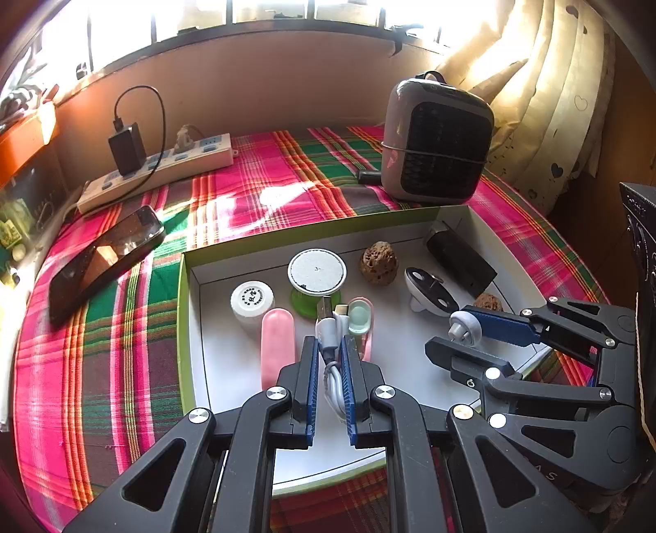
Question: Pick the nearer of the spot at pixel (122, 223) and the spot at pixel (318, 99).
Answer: The spot at pixel (122, 223)

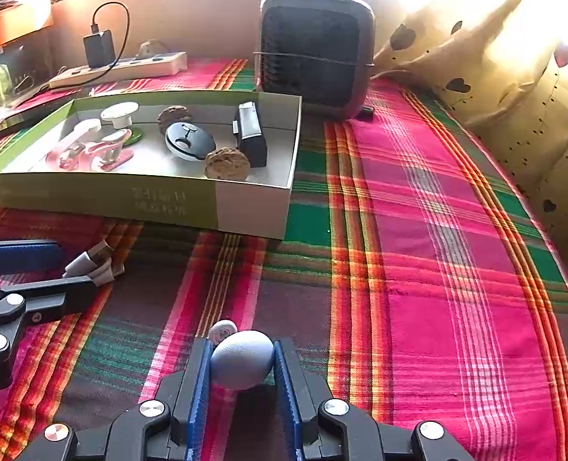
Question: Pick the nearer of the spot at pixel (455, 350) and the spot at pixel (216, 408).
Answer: The spot at pixel (216, 408)

